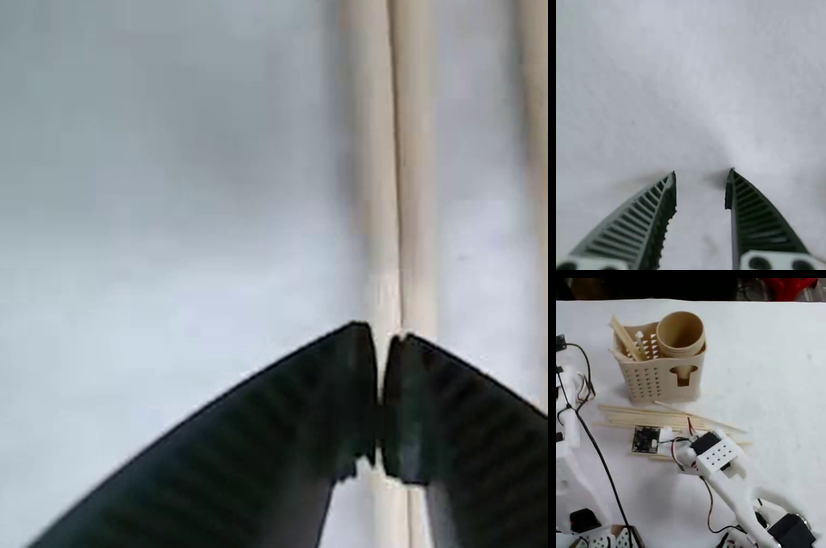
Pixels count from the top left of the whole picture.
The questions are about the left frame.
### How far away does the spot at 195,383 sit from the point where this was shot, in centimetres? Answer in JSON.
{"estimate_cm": 15.7}

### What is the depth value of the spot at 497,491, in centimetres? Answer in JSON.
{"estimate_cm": 9.8}

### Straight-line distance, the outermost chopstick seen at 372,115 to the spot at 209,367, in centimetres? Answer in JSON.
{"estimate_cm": 4.7}

